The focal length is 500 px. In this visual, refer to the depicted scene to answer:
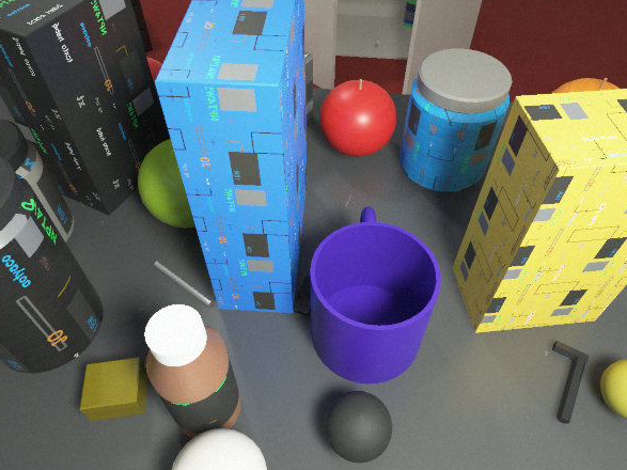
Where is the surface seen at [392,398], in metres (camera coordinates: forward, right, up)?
(0.357, 0.056, -0.115)

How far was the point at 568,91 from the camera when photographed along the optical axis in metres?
0.468

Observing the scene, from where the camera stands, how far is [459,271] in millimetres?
409

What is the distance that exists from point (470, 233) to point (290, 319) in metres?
0.153

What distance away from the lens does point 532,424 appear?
34.5 cm

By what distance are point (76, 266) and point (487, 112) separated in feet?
1.103

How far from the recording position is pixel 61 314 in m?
0.337

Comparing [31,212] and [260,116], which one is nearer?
[260,116]

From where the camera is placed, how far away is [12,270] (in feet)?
0.943

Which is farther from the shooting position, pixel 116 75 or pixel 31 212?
pixel 116 75

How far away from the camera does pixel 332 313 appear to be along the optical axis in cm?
30.8

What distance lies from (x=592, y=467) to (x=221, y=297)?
0.909ft

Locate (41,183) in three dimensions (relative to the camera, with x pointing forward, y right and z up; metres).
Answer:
(0.393, -0.212, 0.040)

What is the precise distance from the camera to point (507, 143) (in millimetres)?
306

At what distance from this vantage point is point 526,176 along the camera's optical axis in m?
0.288

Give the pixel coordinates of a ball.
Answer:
(358, 426)

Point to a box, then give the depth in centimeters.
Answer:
[243,130], 25.7 centimeters

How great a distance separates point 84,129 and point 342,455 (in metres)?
0.308

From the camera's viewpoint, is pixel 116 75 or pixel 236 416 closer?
pixel 236 416
